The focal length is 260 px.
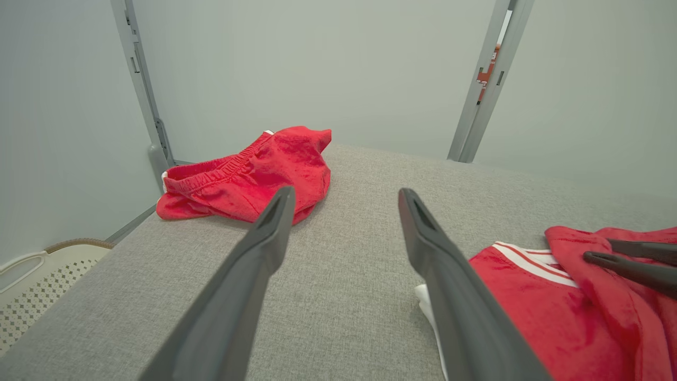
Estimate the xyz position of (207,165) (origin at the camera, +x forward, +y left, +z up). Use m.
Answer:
(0.356, 0.183, 0.024)

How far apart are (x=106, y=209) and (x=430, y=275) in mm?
767

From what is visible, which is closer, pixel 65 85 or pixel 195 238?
pixel 195 238

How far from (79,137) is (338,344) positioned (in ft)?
2.109

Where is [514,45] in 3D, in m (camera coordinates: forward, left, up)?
(0.600, -0.419, 0.328)

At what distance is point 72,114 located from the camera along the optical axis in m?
0.477

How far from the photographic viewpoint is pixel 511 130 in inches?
27.45

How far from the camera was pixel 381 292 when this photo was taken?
0.737 feet

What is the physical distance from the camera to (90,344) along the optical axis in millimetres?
180

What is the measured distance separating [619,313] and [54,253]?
2.770 feet

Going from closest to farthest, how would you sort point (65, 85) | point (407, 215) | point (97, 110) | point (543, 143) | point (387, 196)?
point (407, 215)
point (387, 196)
point (65, 85)
point (97, 110)
point (543, 143)

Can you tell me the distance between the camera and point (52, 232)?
481 mm

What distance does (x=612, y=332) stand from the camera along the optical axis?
17.9 cm

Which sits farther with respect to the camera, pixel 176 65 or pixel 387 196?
pixel 176 65

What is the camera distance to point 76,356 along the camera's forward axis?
173 mm

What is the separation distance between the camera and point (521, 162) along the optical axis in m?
0.734

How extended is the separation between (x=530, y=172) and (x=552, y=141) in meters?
0.100

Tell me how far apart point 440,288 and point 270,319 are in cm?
17.6

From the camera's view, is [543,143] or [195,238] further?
[543,143]

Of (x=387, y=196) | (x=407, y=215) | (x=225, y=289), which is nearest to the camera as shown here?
(x=225, y=289)

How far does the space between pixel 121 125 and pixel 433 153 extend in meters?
0.808

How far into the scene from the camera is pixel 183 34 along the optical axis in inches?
28.37

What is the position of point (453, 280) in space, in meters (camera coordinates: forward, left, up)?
(0.067, -0.030, -0.026)
